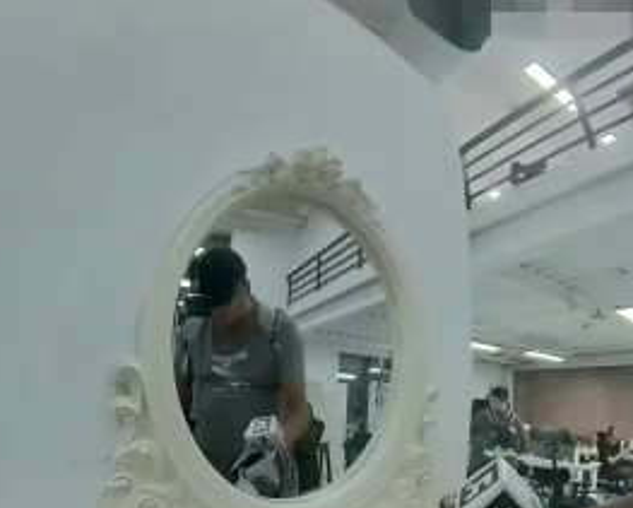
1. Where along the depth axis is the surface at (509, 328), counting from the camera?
Around 427 centimeters.
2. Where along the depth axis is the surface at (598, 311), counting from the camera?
Around 392 centimeters.
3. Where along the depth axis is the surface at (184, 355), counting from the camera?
Around 54 centimeters.
